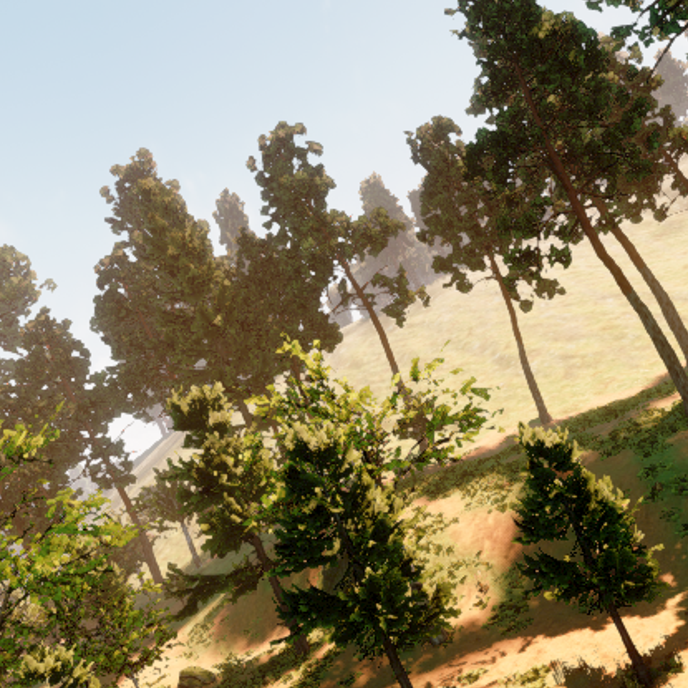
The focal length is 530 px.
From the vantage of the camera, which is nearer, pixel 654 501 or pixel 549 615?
pixel 549 615

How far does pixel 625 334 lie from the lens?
48392 millimetres

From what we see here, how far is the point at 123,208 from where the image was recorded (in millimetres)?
62023

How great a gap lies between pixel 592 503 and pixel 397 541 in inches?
187

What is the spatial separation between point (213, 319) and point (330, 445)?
3305 centimetres

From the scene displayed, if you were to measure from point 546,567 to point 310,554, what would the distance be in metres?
5.81

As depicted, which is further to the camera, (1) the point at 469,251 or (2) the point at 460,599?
(1) the point at 469,251

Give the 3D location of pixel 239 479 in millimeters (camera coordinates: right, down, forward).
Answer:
(-5190, 6935, 27085)

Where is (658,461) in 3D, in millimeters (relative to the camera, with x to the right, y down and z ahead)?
(12091, 4516, 19335)

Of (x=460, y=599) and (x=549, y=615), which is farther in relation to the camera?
(x=460, y=599)

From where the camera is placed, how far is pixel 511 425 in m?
41.2

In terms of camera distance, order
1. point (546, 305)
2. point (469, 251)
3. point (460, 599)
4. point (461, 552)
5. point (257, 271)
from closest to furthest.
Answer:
1. point (460, 599)
2. point (461, 552)
3. point (469, 251)
4. point (257, 271)
5. point (546, 305)

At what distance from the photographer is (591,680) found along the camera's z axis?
12.4 metres

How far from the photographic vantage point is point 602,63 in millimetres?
24365

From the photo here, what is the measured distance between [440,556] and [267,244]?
104ft

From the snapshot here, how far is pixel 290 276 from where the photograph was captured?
4329 cm

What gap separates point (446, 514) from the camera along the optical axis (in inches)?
1028

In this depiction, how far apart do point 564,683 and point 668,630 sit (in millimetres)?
3110

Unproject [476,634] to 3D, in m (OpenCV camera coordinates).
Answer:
(4.74, 10.29, 18.12)

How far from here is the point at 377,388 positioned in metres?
74.3

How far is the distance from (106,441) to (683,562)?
151 ft

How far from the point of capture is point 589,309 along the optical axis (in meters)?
59.1

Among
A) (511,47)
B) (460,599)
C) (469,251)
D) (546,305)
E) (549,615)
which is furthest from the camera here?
(546,305)
